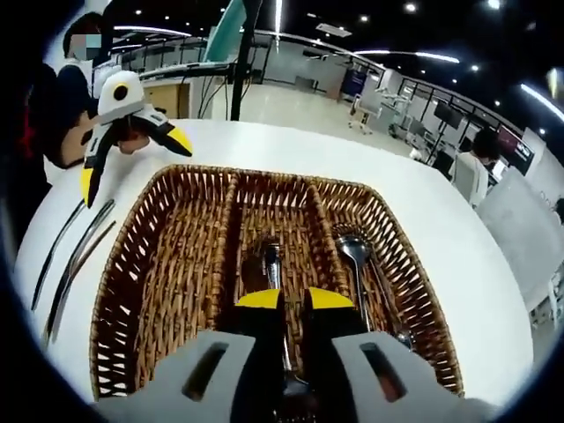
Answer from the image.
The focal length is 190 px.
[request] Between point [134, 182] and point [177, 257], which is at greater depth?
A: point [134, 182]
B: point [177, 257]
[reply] A: point [134, 182]
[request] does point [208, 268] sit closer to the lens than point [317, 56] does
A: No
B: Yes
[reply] B: Yes
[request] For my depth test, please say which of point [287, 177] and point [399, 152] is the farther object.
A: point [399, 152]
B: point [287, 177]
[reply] A: point [399, 152]
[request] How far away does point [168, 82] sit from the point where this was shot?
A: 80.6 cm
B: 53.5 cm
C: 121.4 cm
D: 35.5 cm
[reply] C: 121.4 cm
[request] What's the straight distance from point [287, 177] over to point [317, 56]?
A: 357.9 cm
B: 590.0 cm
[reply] B: 590.0 cm
